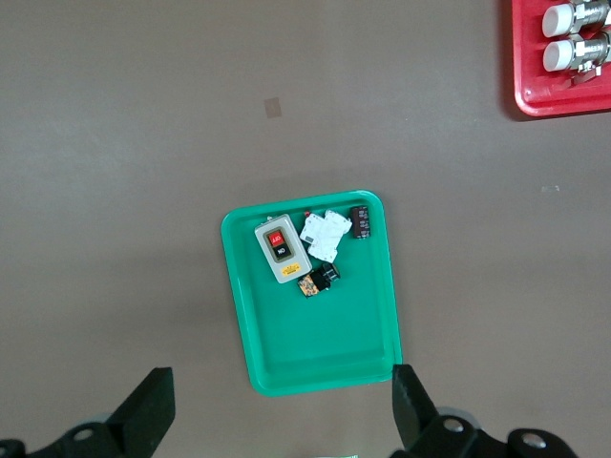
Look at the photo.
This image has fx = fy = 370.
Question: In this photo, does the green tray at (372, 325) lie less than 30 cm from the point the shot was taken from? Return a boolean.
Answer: false

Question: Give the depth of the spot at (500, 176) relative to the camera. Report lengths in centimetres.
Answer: 60.9 cm

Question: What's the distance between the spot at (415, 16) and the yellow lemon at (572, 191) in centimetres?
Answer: not found

